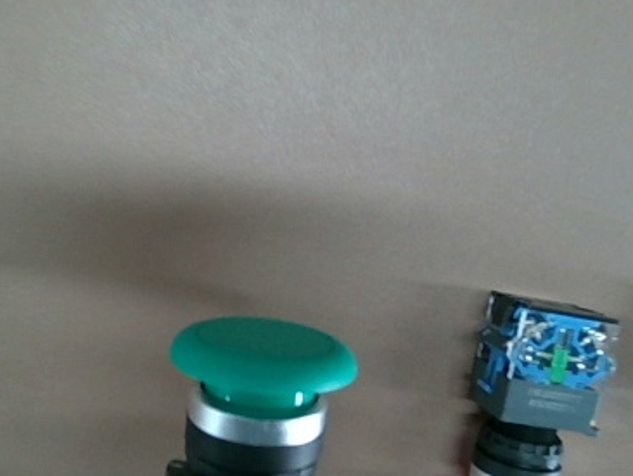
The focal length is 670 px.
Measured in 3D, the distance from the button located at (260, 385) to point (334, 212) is 10.3 cm.
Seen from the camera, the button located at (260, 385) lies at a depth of 13.3 cm.
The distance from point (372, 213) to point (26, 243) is 11.5 cm.
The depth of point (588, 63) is 23.0 cm.
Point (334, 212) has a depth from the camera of 22.7 cm.
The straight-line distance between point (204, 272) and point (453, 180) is 9.0 cm.
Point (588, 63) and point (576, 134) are 2.3 cm apart.
